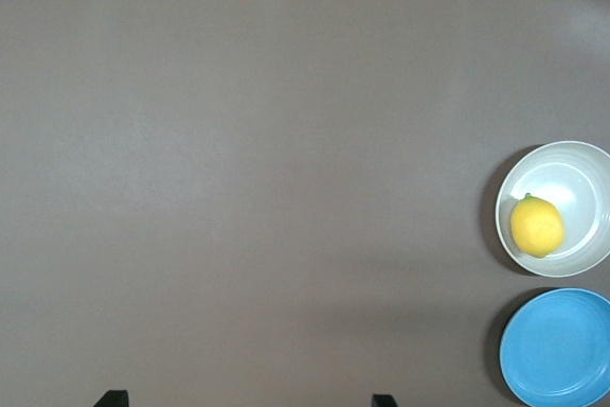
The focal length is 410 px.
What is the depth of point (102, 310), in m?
0.63
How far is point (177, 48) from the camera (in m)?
0.58
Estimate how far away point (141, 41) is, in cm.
57.8
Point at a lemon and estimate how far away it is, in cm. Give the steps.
Pixel: (538, 230)
Opposite edges: (515, 205), (557, 247)
Apparent size = √((557 − 515)² + (247 − 205)²) = 59 px
True size ≈ 8.1 cm
Distance = focal length × true size ÷ apparent size = 410 × 8.1 ÷ 59 = 56.3 cm
